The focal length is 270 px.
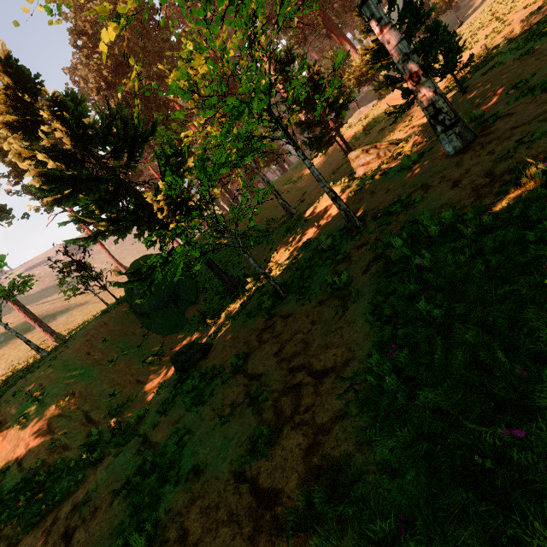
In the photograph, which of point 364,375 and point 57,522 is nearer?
point 364,375

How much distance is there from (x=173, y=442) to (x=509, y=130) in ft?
36.0

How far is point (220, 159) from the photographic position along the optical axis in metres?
6.34

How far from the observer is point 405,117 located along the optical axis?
19109mm

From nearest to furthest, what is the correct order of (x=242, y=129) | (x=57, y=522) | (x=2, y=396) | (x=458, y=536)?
(x=458, y=536) < (x=242, y=129) < (x=57, y=522) < (x=2, y=396)

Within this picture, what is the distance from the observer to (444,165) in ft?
26.1

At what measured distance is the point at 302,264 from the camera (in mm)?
10062

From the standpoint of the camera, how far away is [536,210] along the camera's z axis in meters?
4.21

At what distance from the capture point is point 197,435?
6043mm

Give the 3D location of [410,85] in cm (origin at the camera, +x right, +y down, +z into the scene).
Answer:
(385, -527, 768)

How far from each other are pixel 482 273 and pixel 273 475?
4.29 metres

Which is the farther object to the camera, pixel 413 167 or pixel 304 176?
pixel 304 176

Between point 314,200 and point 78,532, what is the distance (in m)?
18.9

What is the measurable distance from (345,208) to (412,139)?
8.32 meters

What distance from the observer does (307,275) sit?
9.12 meters

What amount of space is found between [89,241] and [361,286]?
440 inches

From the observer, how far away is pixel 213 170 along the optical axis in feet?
21.4

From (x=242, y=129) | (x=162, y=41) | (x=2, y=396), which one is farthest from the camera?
(x=162, y=41)

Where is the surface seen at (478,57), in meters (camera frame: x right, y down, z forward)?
(12.33, -12.99, 16.47)

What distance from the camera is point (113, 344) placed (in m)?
14.9

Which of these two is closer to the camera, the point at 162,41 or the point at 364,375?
the point at 364,375

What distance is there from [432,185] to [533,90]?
176 inches

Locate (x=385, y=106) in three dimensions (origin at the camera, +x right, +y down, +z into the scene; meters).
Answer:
(11.29, -16.78, 27.47)
